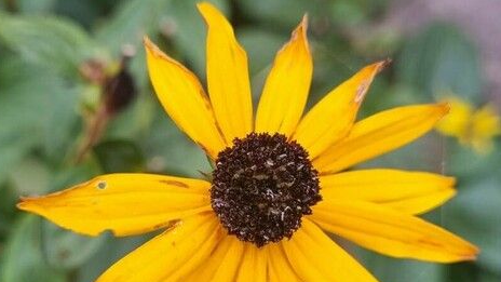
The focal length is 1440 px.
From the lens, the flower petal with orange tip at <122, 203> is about 7.7 inches away.
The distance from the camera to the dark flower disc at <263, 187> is 8.0 inches.
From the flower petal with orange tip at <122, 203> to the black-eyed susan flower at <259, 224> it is 0.8 inches.
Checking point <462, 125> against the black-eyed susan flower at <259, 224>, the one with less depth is the black-eyed susan flower at <259, 224>.
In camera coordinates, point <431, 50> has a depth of 17.7 inches.
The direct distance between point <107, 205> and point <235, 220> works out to 0.8 inches.
